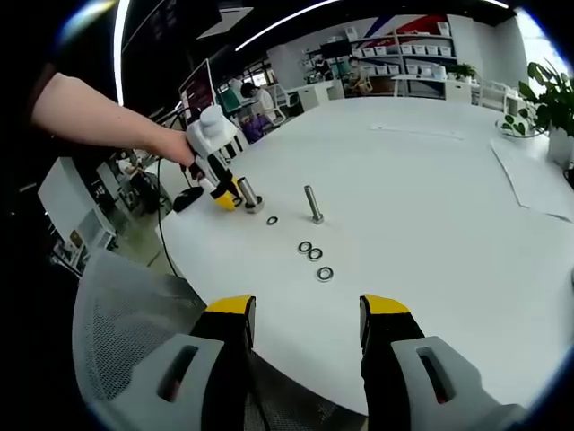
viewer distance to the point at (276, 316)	0.19 m.
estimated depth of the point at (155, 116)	3.66 m.
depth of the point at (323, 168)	0.39 m.
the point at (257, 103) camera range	2.31 m.
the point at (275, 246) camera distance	0.27 m.
